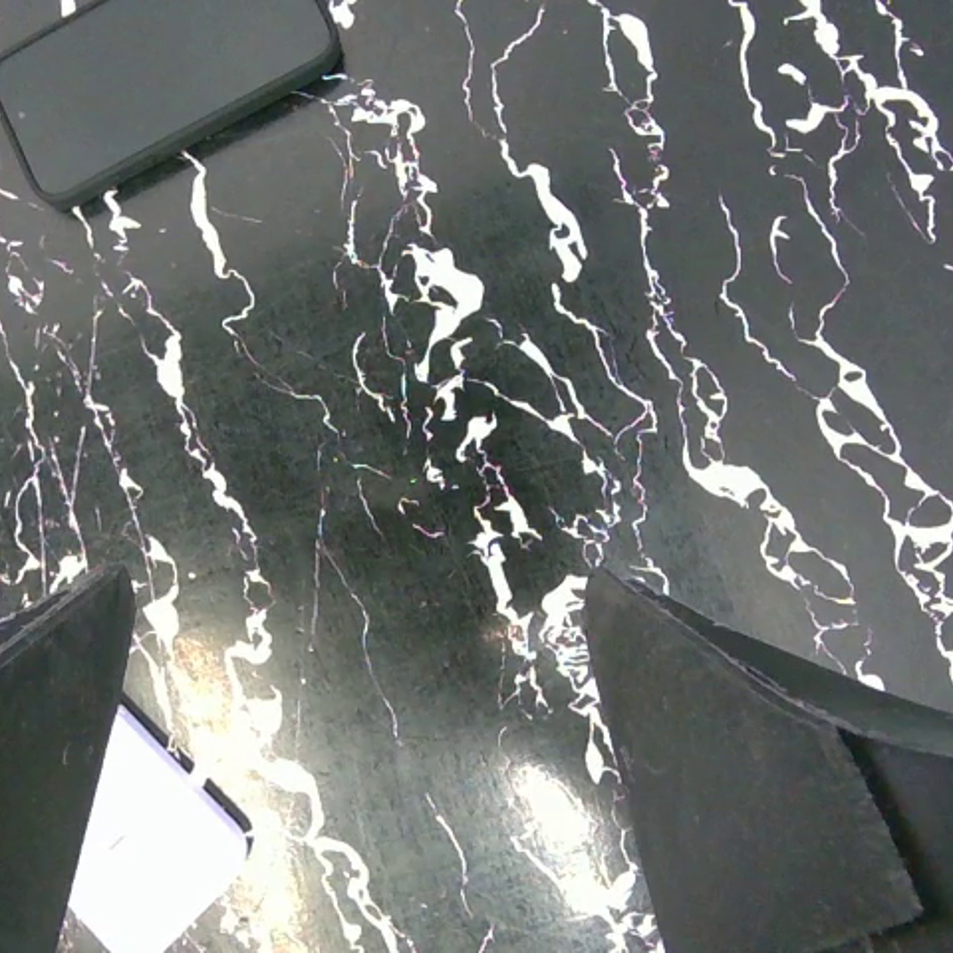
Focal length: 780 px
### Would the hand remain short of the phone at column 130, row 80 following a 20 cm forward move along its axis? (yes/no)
yes

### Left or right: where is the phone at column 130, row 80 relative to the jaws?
left

